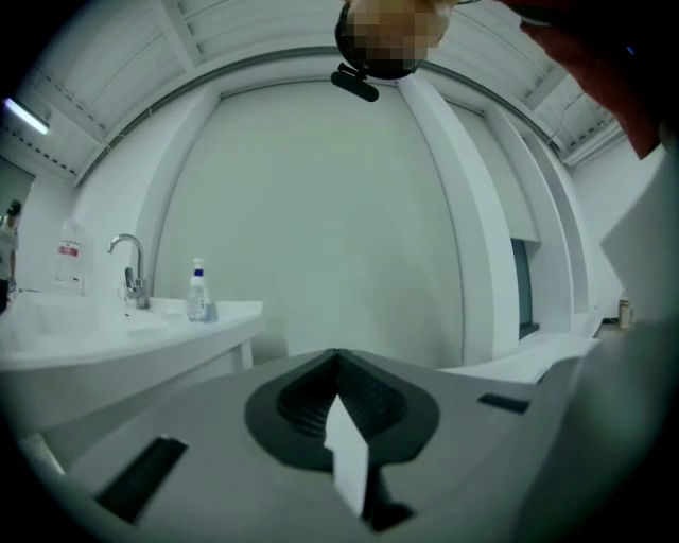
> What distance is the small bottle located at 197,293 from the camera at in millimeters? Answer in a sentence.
The camera is separated from the small bottle located at 197,293 by 347 millimetres.
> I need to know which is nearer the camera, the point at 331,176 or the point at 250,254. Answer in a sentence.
Out of the point at 331,176 and the point at 250,254, closest to the camera is the point at 250,254.
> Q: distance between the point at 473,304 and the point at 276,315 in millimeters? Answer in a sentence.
A string stretched from the point at 473,304 to the point at 276,315 would measure 846 millimetres.
